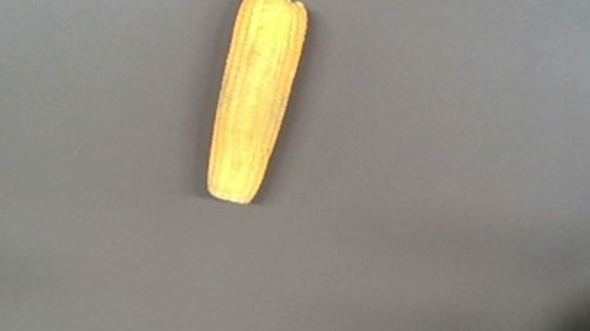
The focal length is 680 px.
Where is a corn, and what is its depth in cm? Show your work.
Location: (268, 35)
Edges: (222, 89), (286, 105)
Size in pixels = sqrt((286 - 222)^2 + (105 - 89)^2) = 66 px
Physical size ≈ 4.7 cm
Distance = focal length * physical size / size in pixels = 680 * 4.7 / 66 = 48.4 cm
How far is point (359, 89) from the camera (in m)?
0.520
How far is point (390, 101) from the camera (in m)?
0.522
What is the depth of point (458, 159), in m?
0.532
